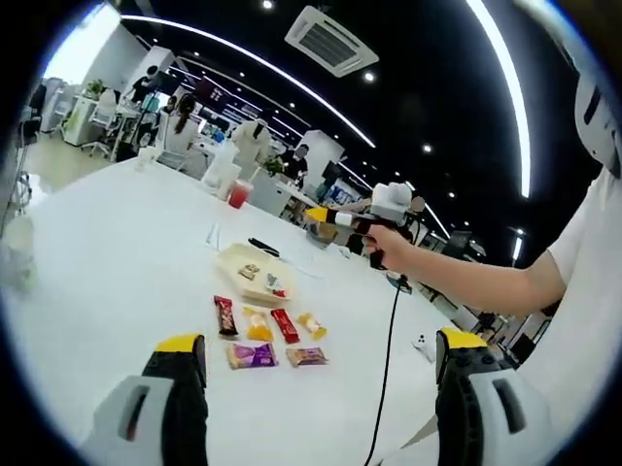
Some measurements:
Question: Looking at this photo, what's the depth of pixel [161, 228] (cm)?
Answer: 41.2 centimeters.

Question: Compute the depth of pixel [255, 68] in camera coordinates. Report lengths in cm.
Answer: 349.1 centimeters.

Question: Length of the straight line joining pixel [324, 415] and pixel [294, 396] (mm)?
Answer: 59 millimeters.

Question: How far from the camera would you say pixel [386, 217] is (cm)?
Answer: 35.5 centimeters.

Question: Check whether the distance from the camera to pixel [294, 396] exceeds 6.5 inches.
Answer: Yes.

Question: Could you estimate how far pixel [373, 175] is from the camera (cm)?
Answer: 559.8 centimeters.

